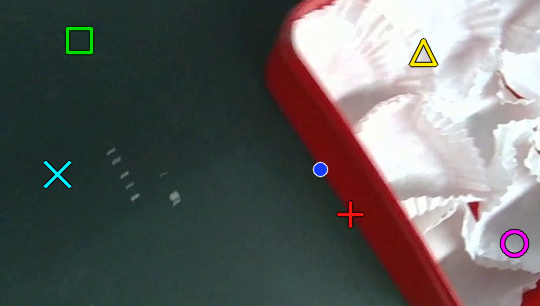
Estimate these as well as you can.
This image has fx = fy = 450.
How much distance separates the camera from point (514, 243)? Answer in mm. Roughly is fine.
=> 234
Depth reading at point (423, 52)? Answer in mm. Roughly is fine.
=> 242
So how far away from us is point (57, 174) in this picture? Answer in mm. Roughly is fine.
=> 226
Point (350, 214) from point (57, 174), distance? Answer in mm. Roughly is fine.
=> 154
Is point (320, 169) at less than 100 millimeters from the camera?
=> Nope.
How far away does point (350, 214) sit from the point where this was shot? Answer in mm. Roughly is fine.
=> 243
